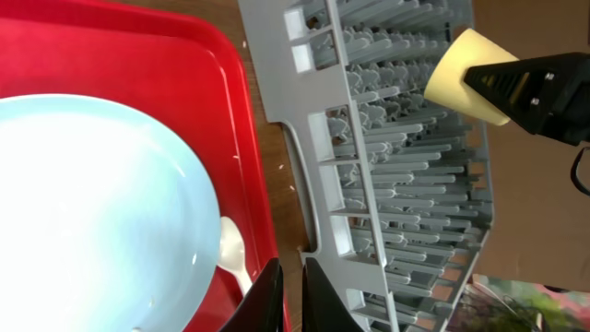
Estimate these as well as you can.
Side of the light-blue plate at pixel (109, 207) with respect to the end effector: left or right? The answer is left.
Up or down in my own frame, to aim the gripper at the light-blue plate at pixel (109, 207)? Shift down.
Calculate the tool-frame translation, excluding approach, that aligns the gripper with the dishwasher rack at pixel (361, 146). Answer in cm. It's 5.8 cm right and 2.6 cm down in the gripper's frame.
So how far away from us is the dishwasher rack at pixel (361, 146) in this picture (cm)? The dishwasher rack sits about 26.1 cm away.
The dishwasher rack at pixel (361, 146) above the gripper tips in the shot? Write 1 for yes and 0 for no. 1.
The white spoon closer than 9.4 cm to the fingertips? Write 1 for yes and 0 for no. 0
